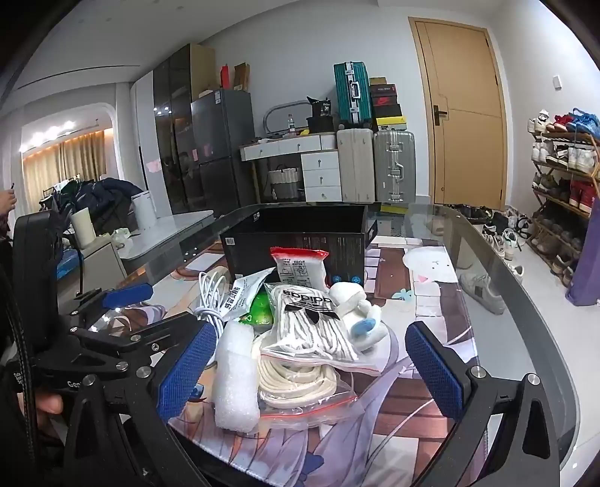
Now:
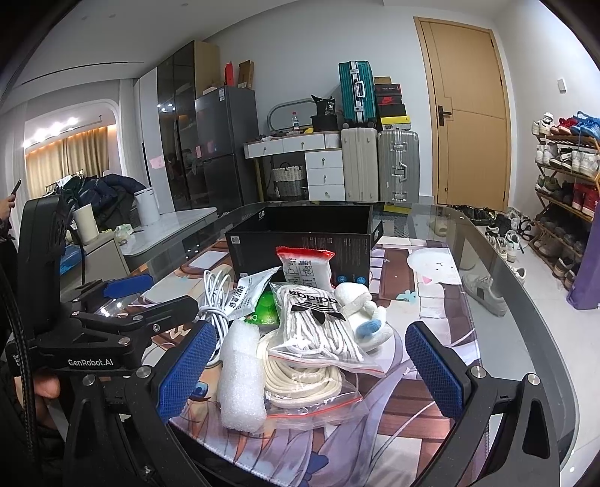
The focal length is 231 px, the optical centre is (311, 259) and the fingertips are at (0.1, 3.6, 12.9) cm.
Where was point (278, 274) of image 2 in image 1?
[273, 274]
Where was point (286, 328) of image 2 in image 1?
[279, 327]
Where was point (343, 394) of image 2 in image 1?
[338, 394]
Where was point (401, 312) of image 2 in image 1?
[396, 311]
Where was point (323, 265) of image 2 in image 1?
[317, 264]
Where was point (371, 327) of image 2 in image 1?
[365, 326]
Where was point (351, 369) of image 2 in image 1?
[345, 368]
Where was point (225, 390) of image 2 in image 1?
[219, 390]
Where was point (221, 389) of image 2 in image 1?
[216, 389]
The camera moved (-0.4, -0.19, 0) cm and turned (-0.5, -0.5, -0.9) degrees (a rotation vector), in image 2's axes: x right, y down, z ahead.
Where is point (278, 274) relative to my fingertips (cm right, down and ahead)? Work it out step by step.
Same point in image 1: (273, 274)
Lens distortion: small
Without the rotation = (273, 274) rotated by (0.5, 0.5, 0.9) degrees = (275, 271)
Disparity in x = 275 − 278 = -3 px, too small to triangulate
Depth by eye ≈ 26.5 cm
Right of the camera = (x − centre x) × depth / focal length = (278 − 311) × 26.5 / 231 = -3.8 cm
Down from the camera = (y − centre y) × depth / focal length = (274 − 259) × 26.5 / 231 = 1.7 cm
From the fingertips = (right, down, depth) − fingertips = (-3.8, 1.7, 26.5) − (0.1, 3.6, 12.9) = (-3.9, -1.9, 13.6) cm
Between the fingers? no
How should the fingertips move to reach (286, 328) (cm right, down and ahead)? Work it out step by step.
Same point in image 1: (279, 327)
Lens distortion: small
Without the rotation = (279, 327) rotated by (0.5, 0.5, 0.9) degrees = (280, 324)
Disparity in x = 280 − 286 = -6 px, too small to triangulate
Depth by eye ≈ 16.2 cm
Right of the camera ≈ -1.8 cm
Down from the camera ≈ 5.0 cm
From the fingertips = (right, down, depth) − fingertips = (-1.8, 5.0, 16.2) − (0.1, 3.6, 12.9) = (-1.9, 1.4, 3.3) cm
Between the fingers? no
